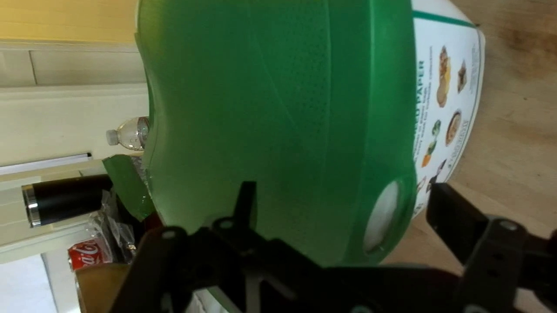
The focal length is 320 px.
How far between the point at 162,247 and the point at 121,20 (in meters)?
2.982

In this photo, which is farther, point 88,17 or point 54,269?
point 88,17

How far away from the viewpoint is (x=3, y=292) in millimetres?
1775

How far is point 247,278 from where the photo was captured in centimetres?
9.6

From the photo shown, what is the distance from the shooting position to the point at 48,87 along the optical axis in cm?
154.3

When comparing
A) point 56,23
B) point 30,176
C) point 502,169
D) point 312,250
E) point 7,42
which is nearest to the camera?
point 312,250

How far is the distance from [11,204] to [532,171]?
1.009 m

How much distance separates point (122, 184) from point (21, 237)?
349 mm

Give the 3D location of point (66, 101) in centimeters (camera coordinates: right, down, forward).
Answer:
(-108.6, -28.8, 161.6)

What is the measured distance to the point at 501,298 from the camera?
7.4cm

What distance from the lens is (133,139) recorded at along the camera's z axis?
59.1cm

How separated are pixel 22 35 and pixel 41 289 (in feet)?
5.620

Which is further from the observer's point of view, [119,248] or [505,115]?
[119,248]

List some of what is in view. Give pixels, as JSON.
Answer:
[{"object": "domed green lid", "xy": [273, 126]}]

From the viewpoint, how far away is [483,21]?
0.275 metres

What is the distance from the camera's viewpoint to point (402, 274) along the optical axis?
93 mm

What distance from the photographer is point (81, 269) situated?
18.61 inches

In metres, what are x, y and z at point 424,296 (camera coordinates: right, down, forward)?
(0.038, 0.037, 0.084)
